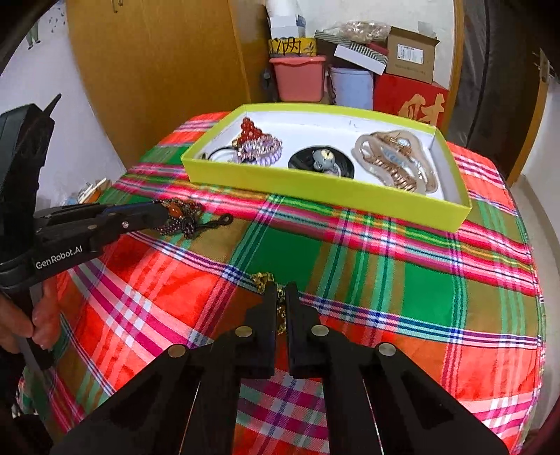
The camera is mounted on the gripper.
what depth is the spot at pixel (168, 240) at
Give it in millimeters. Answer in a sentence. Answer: The spot at pixel (168, 240) lies at roughly 177 millimeters from the camera.
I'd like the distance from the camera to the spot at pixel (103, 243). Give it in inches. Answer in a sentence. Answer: The camera is separated from the spot at pixel (103, 243) by 4.0 inches.
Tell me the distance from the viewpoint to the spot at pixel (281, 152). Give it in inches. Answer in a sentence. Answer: The z-distance from the camera to the spot at pixel (281, 152) is 9.0 inches.
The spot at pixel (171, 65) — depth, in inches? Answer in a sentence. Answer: The distance from the camera to the spot at pixel (171, 65) is 19.4 inches.
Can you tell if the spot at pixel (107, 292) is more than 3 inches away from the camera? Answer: yes
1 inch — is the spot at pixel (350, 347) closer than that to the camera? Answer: no
